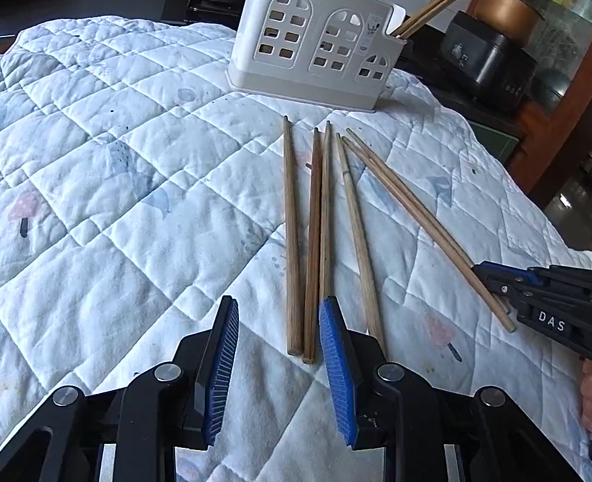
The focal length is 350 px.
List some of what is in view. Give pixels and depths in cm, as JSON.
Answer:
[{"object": "black cooker", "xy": [488, 59], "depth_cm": 79.9}, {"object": "quilted cloth", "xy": [51, 193], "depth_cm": 17.8}, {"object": "white utensil holder", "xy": [314, 36], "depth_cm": 31.3}]

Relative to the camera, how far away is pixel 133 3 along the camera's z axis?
58.9 cm

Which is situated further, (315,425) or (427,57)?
(427,57)

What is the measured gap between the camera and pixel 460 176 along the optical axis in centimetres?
38.5

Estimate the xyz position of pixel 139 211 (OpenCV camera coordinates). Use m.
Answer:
(-0.095, -0.017, 0.194)

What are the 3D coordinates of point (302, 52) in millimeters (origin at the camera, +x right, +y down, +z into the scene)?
(9, -197, 325)

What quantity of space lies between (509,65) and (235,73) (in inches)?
35.47

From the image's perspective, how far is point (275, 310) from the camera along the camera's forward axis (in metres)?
0.181

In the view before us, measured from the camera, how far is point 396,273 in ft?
0.759

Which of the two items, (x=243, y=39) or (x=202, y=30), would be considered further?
(x=202, y=30)

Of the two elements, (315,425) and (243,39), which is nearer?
(315,425)

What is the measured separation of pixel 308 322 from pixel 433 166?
0.274 meters

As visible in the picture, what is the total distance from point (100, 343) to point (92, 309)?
0.062 ft

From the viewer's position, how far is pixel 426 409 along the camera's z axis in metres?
0.065

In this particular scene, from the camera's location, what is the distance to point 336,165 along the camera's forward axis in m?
0.297

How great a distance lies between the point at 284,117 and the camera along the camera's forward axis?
323mm

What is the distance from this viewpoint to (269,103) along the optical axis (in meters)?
0.341

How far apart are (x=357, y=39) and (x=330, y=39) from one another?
32 mm
